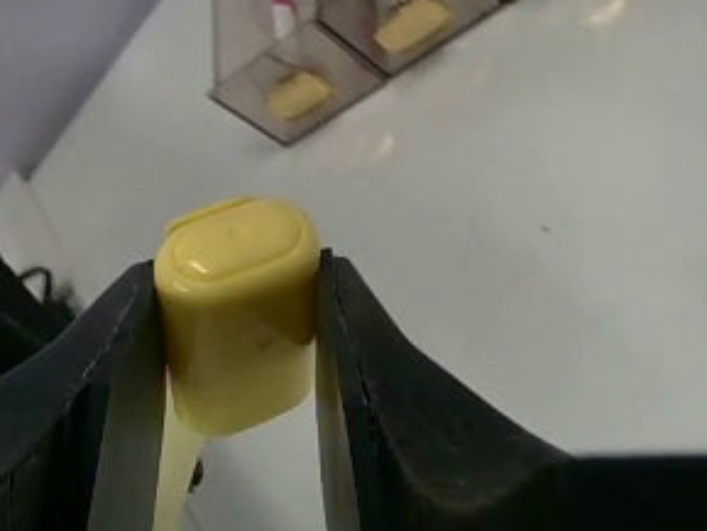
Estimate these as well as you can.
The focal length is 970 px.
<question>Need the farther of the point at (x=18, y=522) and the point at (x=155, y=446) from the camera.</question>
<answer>the point at (x=155, y=446)</answer>
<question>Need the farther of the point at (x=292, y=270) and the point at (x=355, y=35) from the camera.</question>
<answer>the point at (x=355, y=35)</answer>
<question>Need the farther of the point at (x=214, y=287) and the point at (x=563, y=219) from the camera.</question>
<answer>the point at (x=563, y=219)</answer>
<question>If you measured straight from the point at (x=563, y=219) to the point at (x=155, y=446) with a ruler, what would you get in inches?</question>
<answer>12.6 inches</answer>
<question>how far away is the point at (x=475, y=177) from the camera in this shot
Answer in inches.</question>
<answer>18.3 inches</answer>
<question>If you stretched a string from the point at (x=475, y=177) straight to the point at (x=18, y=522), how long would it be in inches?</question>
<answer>16.3 inches</answer>
